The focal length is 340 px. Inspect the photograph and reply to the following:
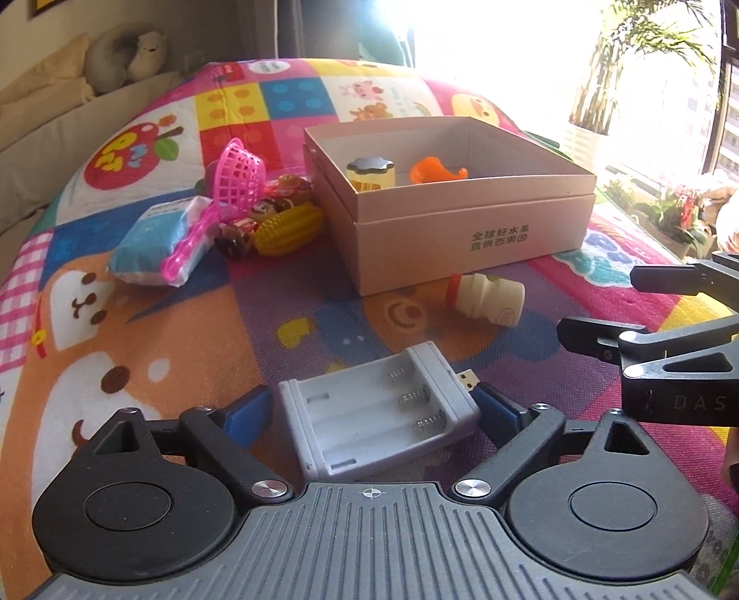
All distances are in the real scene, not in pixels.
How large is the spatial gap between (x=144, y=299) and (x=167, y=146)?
247mm

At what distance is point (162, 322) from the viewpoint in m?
0.205

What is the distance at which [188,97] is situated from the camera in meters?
0.395

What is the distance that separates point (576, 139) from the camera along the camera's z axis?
1324 mm

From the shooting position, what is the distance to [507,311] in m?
0.182

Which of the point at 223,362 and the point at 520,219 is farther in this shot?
the point at 520,219

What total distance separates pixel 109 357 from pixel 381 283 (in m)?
0.190

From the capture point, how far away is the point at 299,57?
2.273ft

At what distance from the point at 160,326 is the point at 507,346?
0.219m

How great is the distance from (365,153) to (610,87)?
165.6 centimetres

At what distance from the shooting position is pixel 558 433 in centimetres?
8.0

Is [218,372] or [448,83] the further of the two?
[448,83]

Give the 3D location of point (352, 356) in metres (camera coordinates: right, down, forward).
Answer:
(-0.010, 0.027, 0.182)

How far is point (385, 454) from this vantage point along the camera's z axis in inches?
4.61

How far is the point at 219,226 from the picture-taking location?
258mm

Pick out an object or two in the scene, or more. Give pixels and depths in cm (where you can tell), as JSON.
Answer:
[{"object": "small yellow jar", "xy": [371, 172], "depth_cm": 27.6}, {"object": "blue tissue pack", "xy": [156, 240], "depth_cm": 20.9}, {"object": "cream toy bottle", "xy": [487, 295], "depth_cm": 18.3}, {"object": "orange toy", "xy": [433, 171], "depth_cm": 30.7}, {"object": "pink toy net", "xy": [231, 189]}, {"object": "yellow toy corn", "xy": [290, 228], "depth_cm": 23.9}]

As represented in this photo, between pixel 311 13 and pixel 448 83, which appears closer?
pixel 448 83

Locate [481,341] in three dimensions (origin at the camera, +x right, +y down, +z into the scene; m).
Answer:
(0.063, 0.021, 0.187)
